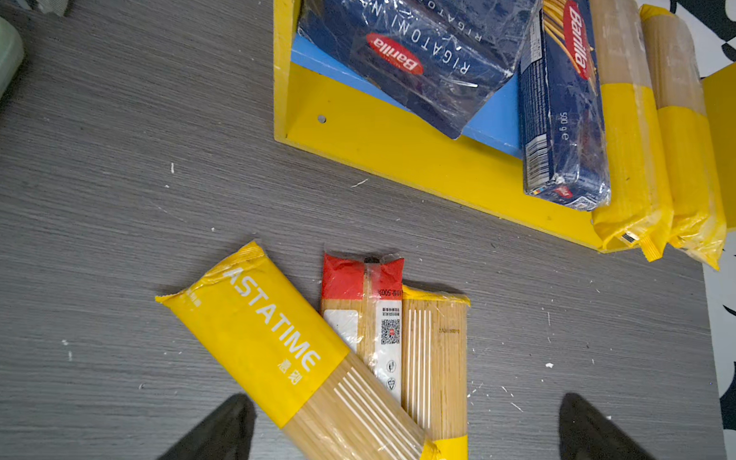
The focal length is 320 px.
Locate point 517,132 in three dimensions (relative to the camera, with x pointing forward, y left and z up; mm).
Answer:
(277, -138, 84)

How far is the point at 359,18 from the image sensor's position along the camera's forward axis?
0.190 meters

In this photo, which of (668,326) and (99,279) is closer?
(99,279)

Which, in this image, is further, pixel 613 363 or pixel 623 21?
pixel 613 363

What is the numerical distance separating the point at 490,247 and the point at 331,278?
8.66 inches

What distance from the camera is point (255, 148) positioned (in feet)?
1.175

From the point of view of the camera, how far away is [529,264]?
42.6cm

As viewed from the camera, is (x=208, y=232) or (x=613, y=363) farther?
(x=613, y=363)

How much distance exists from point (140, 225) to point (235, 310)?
118mm

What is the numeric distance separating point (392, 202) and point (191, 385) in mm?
263

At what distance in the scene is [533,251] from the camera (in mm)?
433

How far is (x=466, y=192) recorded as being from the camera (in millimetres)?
408

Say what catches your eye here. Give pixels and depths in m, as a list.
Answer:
- shelf [407, 158]: 0.394 m
- wide pasta box [417, 45]: 0.190 m

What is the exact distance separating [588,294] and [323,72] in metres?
0.464

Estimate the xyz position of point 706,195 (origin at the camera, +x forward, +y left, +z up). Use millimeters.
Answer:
(277, -333, 32)

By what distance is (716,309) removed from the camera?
55.0 centimetres

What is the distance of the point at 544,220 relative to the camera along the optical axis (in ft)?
1.424

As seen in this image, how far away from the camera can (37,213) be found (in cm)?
29.8
